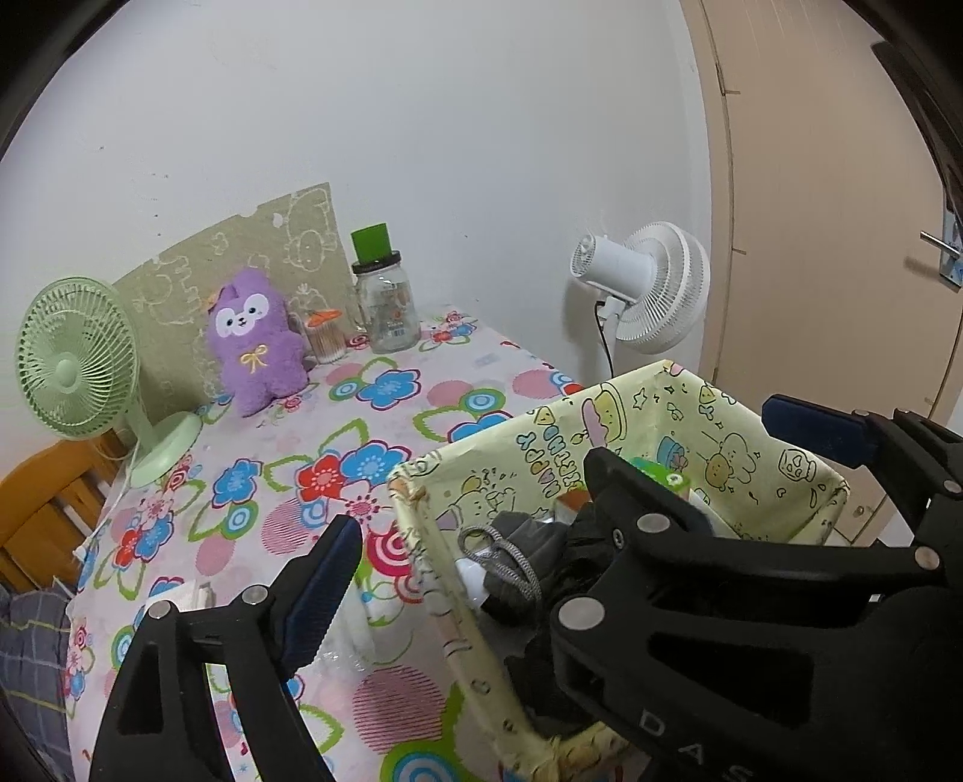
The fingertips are 116 mm off the work surface.
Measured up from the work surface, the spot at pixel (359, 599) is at 0 mm.
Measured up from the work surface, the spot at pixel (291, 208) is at 257 mm.
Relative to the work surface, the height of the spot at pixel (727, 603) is 155 mm.
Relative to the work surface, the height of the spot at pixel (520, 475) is 67 mm.
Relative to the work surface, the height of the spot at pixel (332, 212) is 226 mm.
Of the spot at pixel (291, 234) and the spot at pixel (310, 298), the spot at pixel (291, 234) is higher.
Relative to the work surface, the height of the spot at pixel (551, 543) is 55 mm.
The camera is 221 mm above the work surface.
